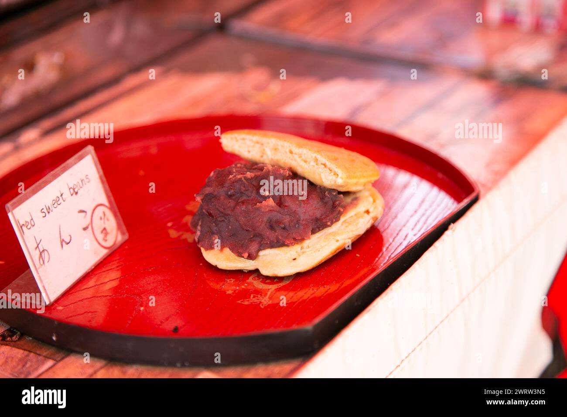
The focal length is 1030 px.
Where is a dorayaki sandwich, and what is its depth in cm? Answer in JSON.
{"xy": [285, 203], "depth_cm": 49.5}
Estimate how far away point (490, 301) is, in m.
0.567
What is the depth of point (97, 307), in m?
0.479
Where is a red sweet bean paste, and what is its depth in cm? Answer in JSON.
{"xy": [261, 209], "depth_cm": 49.3}
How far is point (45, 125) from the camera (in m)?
0.728
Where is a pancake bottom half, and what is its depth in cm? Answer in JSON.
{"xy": [309, 246], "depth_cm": 49.8}
